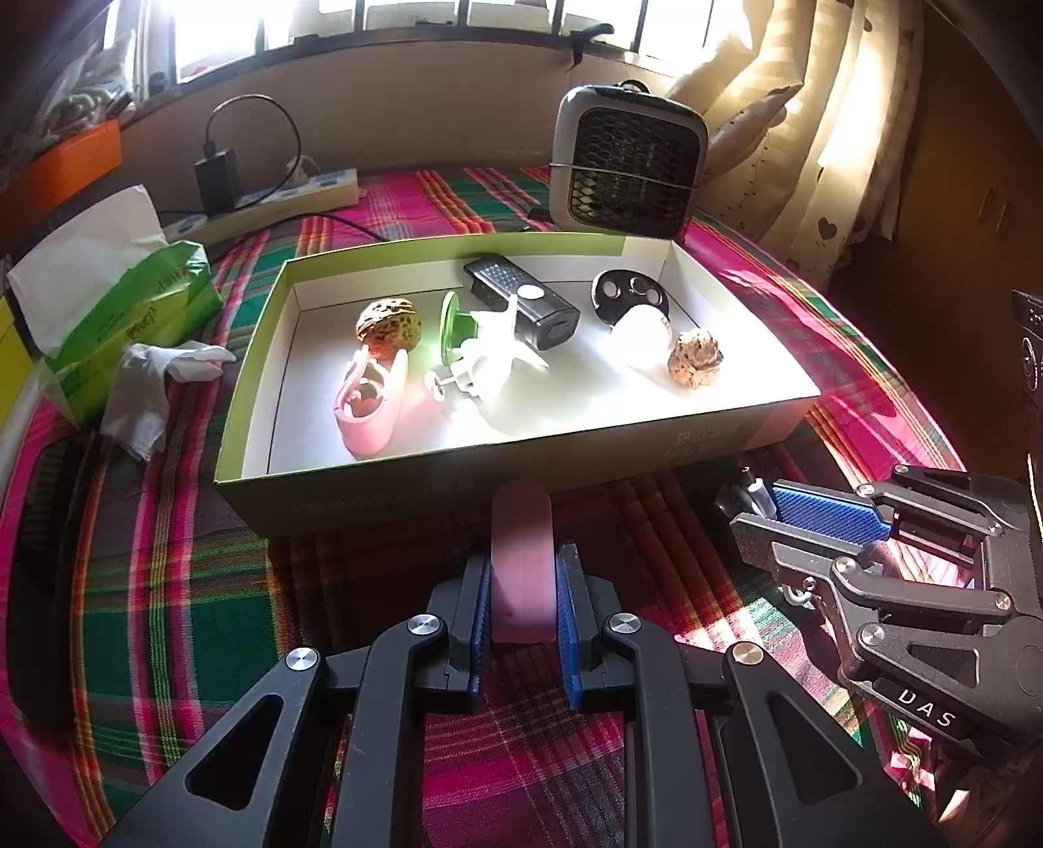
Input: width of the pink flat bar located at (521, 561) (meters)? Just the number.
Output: 0.017
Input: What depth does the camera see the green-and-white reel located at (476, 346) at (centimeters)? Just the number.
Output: 15.3
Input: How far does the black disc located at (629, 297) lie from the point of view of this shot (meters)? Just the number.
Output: 0.205
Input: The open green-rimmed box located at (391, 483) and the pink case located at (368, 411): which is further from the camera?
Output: pink case
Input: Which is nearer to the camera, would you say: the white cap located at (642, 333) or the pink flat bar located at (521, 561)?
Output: pink flat bar
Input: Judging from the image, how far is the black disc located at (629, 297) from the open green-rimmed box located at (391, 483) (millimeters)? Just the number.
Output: 163
